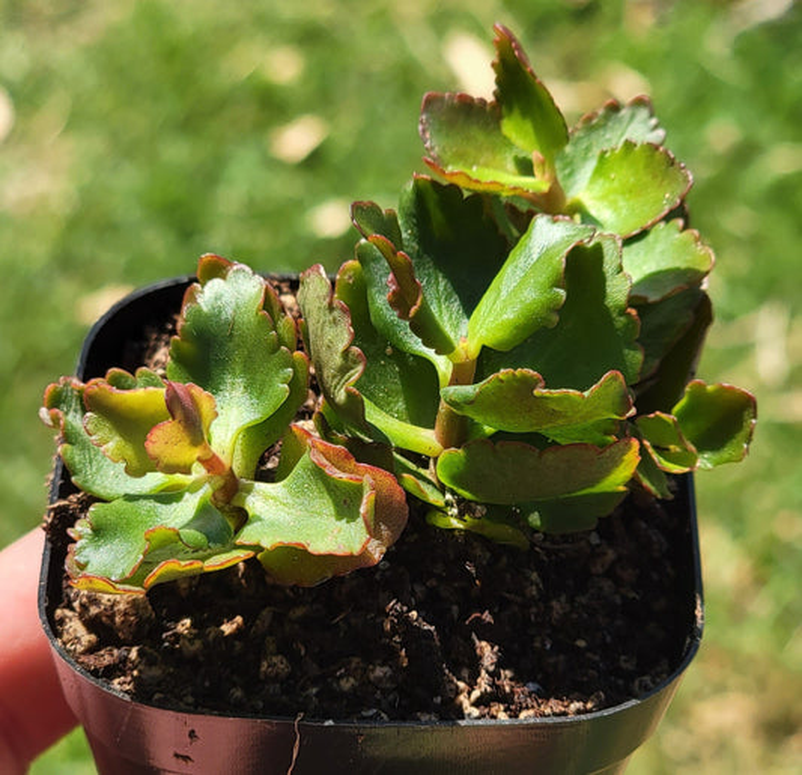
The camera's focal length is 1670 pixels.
What's the depth of the plant stem at (447, 416) in this frame?
Roughly 15.0 cm.
I'd like the distance from the camera to the green succulent leaf at (232, 354).
It's about 15.0 cm away.
Estimate, in the real 3D scene, the distance from the surface at (540, 580) to the green succulent leaf at (232, 354).
Straight line: 3.6 cm.
